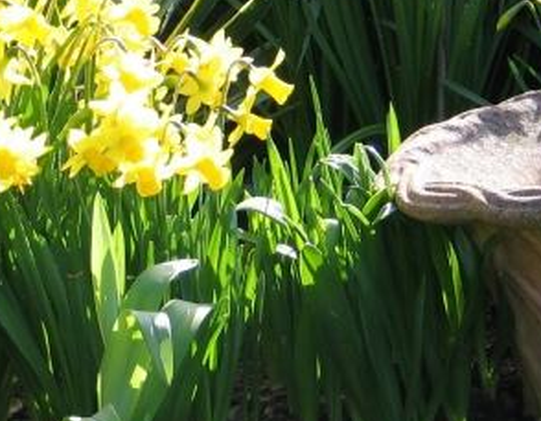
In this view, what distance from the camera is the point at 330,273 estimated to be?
7.39 feet

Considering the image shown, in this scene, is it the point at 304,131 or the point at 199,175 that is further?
the point at 304,131

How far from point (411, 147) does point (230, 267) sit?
29 centimetres

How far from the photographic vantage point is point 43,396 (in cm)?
217

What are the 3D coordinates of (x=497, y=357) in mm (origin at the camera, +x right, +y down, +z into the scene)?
(303, 196, 2415)

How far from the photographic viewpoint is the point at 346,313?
226 cm

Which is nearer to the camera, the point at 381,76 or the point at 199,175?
the point at 199,175

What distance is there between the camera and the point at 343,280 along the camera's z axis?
7.45 feet

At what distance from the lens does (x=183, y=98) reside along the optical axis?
2.75 m

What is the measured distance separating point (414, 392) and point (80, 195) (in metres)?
0.50

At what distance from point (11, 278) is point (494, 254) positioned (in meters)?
0.59

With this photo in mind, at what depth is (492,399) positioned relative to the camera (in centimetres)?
244

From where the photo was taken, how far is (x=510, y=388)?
97.8 inches

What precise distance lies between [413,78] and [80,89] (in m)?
0.82

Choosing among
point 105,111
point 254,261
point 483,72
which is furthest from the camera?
point 483,72

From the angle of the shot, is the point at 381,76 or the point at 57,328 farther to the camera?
the point at 381,76

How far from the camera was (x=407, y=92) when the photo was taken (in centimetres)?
305

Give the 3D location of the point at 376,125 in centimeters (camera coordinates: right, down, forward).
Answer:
(18, -14, 304)

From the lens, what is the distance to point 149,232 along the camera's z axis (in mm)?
2179

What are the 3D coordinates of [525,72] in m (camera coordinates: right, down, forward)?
(0.46, -0.25, 3.23)

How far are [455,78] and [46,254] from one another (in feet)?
3.76

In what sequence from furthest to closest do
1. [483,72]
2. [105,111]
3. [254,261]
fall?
1. [483,72]
2. [254,261]
3. [105,111]

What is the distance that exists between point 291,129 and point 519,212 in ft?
3.95
